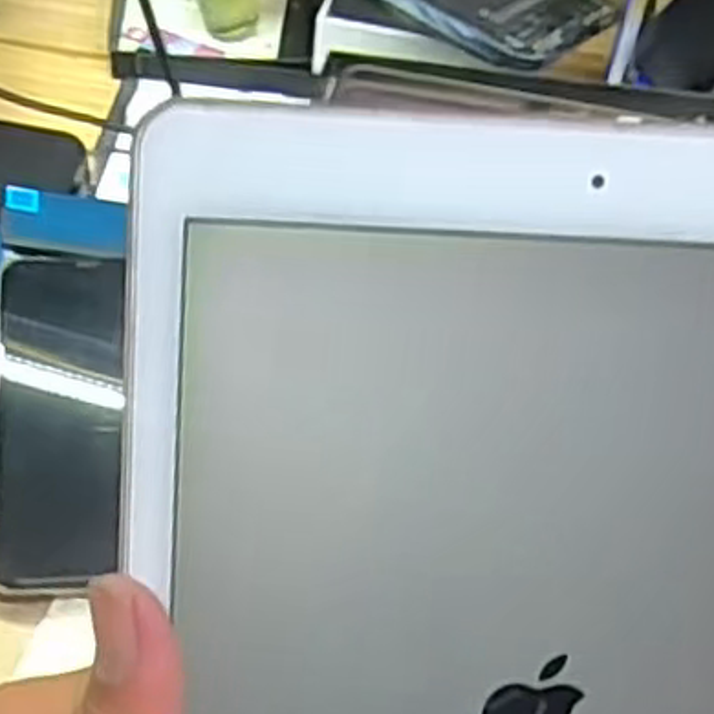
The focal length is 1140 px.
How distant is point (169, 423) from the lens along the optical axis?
0.213 metres

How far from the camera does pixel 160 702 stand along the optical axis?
0.204 meters

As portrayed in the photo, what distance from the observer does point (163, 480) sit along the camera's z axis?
0.214 m

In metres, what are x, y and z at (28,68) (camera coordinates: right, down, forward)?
(-0.163, -0.143, 0.572)

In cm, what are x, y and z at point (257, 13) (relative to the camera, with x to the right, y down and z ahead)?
(-5.2, -17.3, 60.1)

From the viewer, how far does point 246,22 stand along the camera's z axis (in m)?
0.600

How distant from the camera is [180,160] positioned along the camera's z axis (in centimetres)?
20.6

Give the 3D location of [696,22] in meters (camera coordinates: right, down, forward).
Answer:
(0.165, -0.162, 0.603)

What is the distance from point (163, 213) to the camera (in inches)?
8.12

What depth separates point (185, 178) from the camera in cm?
20.7

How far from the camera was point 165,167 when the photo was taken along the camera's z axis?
0.205 m

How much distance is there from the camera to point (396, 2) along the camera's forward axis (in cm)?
52.7

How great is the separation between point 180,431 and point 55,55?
0.419m
